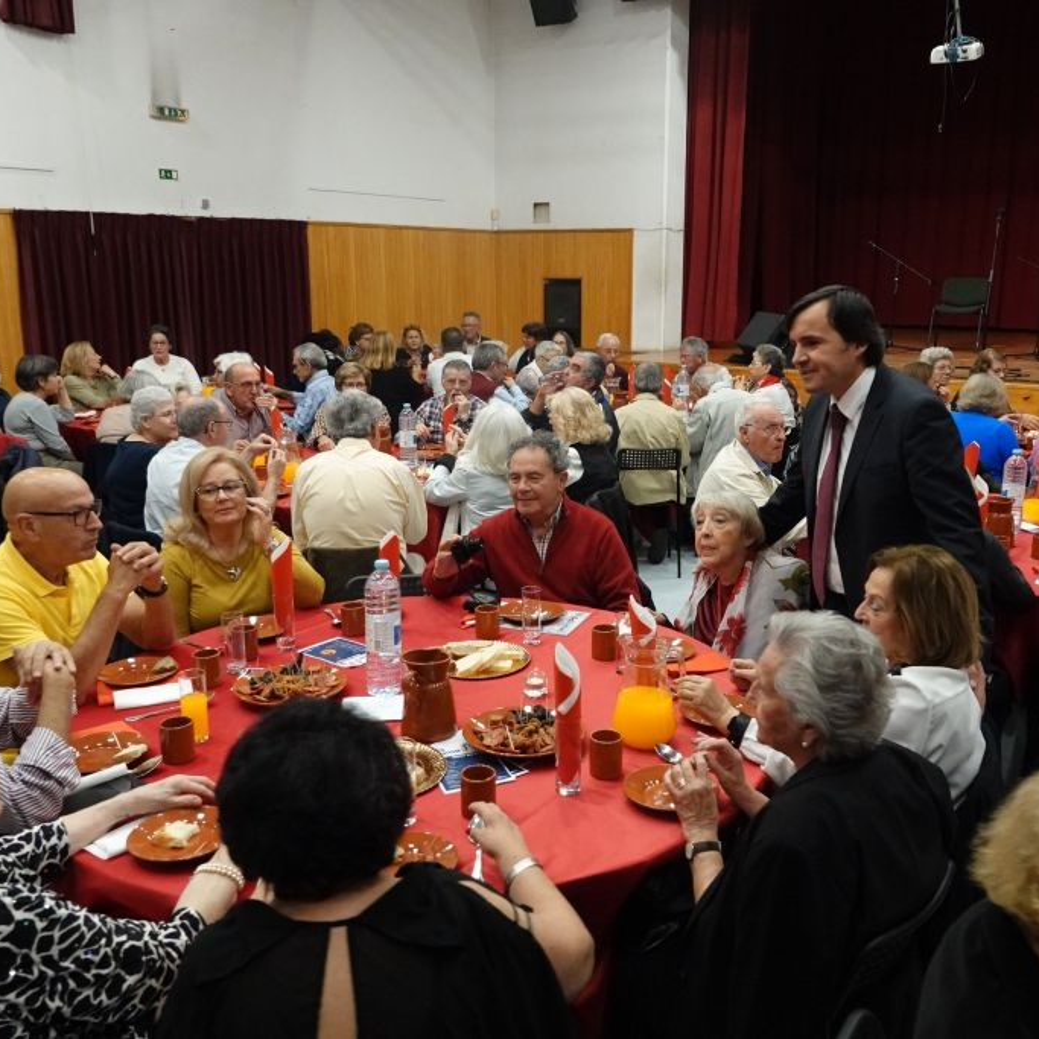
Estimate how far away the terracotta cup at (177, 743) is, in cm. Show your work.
Edges: (177, 715), (177, 766)
True size ~ 11.9 cm
Size in pixels = 766 - 715 = 51 px
Focal length ~ 980 px
Distance = focal length * true size / size in pixels = 980 * 11.9 / 51 = 228.7 cm
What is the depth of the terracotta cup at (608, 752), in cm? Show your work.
Edges: (606, 729), (606, 780)
True size ~ 12.0 cm
Size in pixels = 780 - 729 = 51 px
Distance = focal length * true size / size in pixels = 980 * 12.0 / 51 = 230.6 cm
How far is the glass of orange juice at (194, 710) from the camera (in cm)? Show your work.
Edges: (192, 668), (196, 743)
True size ~ 18.9 cm
Size in pixels = sqrt((196 - 192)**2 + (743 - 668)**2) = 75 px
Distance = focal length * true size / size in pixels = 980 * 18.9 / 75 = 247.0 cm
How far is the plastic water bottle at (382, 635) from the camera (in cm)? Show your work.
Edges: (382, 558), (382, 694)
True size ~ 38.5 cm
Size in pixels = 694 - 558 = 136 px
Distance = focal length * true size / size in pixels = 980 * 38.5 / 136 = 277.4 cm
